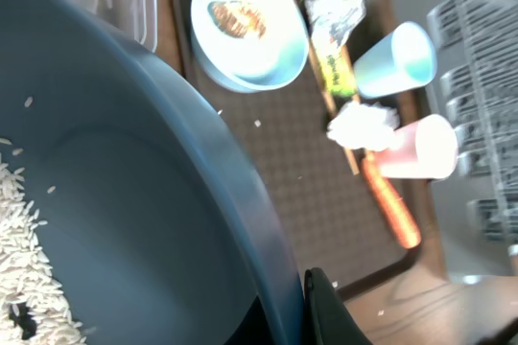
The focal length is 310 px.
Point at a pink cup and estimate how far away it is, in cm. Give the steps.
Position in the image: (420, 157)
Endpoints: (416, 177), (417, 120)
Apparent span = √((417 − 416)² + (177 − 120)²) = 57 px
Real span ≈ 6.7 cm
Distance from the camera = focal length × real span ÷ apparent span = 310 × 6.7 ÷ 57 = 36.4 cm
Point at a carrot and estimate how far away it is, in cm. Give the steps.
Position in the image: (396, 212)
Endpoints: (366, 156), (414, 245)
Apparent span = √((414 − 366)² + (245 − 156)²) = 101 px
Real span ≈ 13.7 cm
Distance from the camera = focal length × real span ÷ apparent span = 310 × 13.7 ÷ 101 = 42.0 cm
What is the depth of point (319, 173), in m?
0.377
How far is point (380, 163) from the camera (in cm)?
40.9
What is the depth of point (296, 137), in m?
0.365
